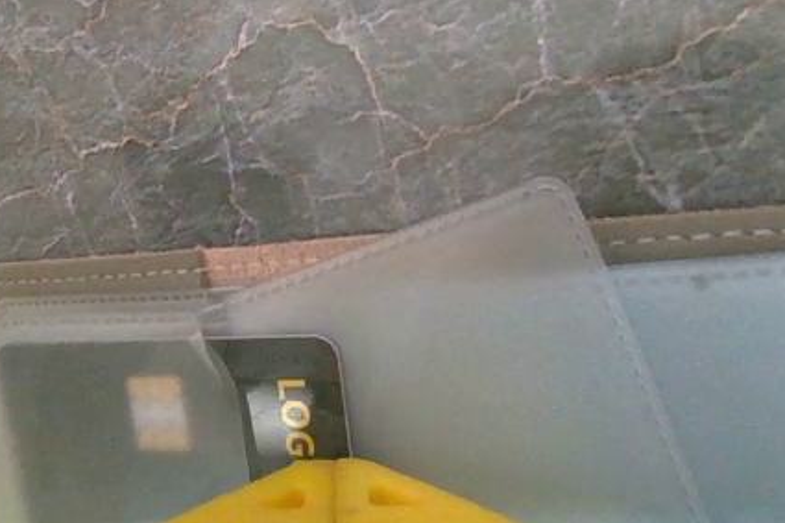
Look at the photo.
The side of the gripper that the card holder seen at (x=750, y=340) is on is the right.
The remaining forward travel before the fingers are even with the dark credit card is 1.4 cm.
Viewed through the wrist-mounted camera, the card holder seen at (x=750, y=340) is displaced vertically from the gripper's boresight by 2.4 cm up.
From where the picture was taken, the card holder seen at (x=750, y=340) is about 8.2 cm away.
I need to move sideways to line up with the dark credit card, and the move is 0.8 cm left.
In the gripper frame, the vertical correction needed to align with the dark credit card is 0.8 cm up.
